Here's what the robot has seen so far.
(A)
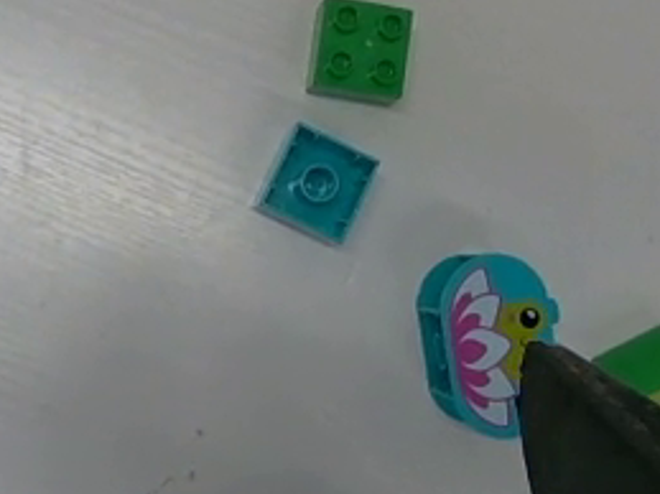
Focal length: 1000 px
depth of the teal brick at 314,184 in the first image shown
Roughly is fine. 35 centimetres
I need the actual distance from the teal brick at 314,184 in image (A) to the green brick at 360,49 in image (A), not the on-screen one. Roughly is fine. 5 centimetres
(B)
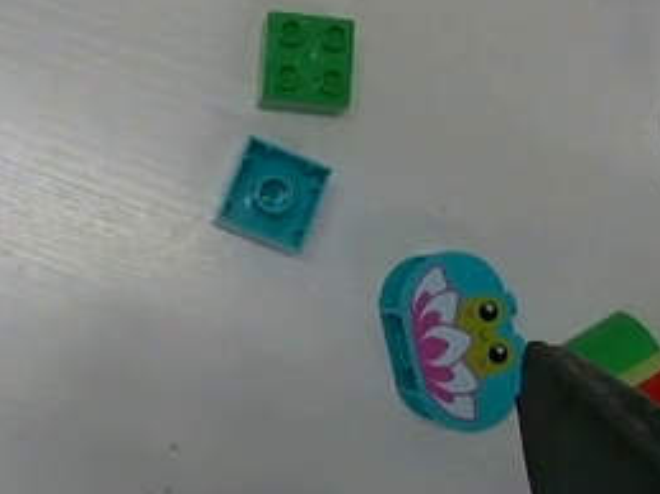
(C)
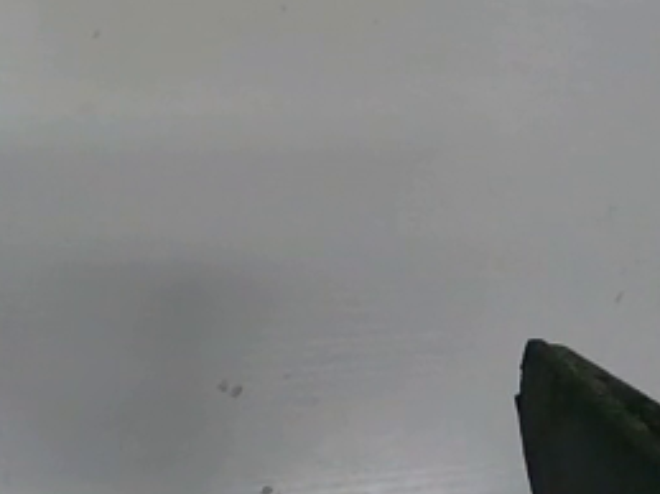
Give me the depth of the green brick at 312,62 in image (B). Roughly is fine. 35 centimetres
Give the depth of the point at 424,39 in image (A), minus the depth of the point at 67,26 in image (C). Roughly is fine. 6 centimetres
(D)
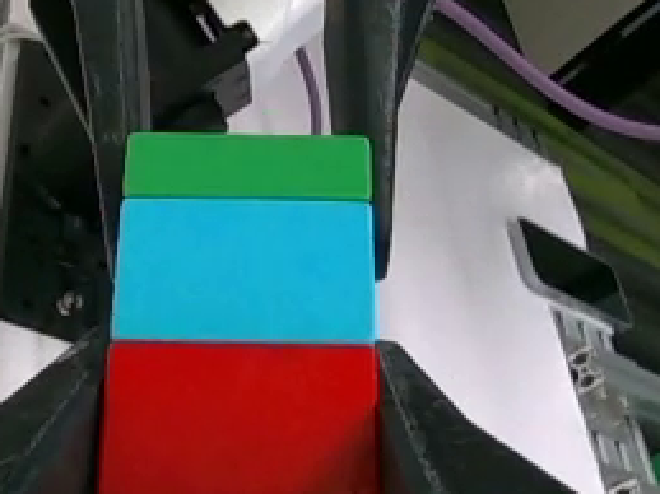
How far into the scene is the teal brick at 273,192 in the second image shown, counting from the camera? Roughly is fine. 35 centimetres
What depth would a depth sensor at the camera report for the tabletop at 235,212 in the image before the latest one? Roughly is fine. 34 centimetres
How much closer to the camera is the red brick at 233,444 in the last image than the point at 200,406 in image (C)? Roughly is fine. 23 centimetres
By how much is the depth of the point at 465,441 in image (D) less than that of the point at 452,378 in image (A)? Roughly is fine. 24 centimetres
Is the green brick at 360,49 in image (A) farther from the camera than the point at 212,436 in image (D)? Yes
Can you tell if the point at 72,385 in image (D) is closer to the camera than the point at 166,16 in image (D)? Yes
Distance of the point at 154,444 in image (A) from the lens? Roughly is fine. 35 centimetres
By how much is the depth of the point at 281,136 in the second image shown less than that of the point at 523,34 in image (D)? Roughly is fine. 373 centimetres
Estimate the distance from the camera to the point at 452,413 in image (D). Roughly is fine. 11 centimetres
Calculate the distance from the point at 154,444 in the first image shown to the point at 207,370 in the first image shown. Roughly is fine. 3 centimetres
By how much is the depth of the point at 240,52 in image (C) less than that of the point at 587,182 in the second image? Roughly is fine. 6 centimetres
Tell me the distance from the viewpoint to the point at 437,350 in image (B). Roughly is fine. 34 centimetres
